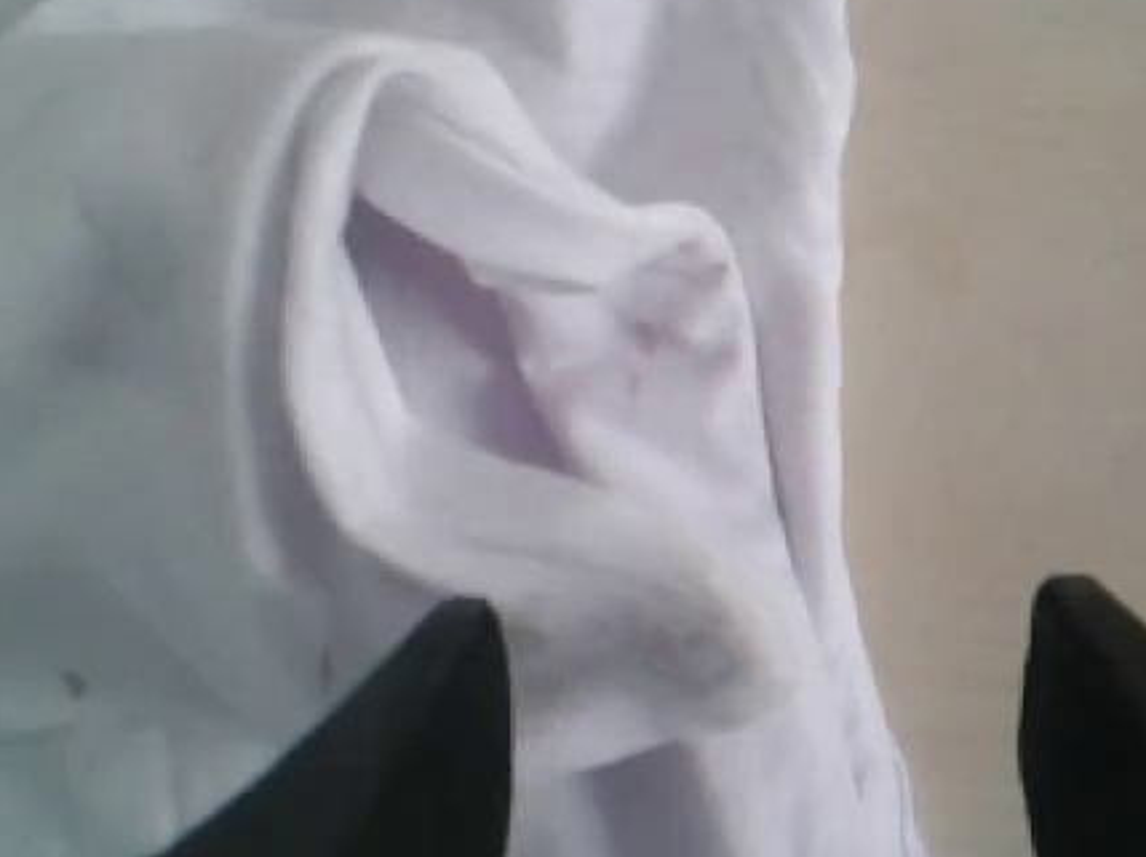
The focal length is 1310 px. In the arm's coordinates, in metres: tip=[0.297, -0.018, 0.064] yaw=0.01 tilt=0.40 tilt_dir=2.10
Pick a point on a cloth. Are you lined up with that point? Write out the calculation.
Cloth: at (375, 238)
Where the gripper would land: (857, 567)
Offset right in the image ≈ -0.062 m
Offset up in the image ≈ 0.044 m
Image right, in the arm's axes = (cos(yaw), sin(yaw)) = (cos(0.01), sin(0.01)) = (1.000, 0.010)
Image up, in the arm's axes = (-sin(yaw), cos(yaw)) = (-0.010, 1.000)
Move = offset right · image right + offset up · image up = -0.062 · (1.000, 0.010) + 0.044 · (-0.010, 1.000) = (-0.062, 0.043) m
Target = tip + move = (0.297, -0.018) + (-0.062, 0.043) = (0.235, 0.025) m
Distance to move = √((-0.062)² + 0.043²) = 0.075 m
Lined up (within 0.02 m)? 0.075 ≥ 0.02, so no
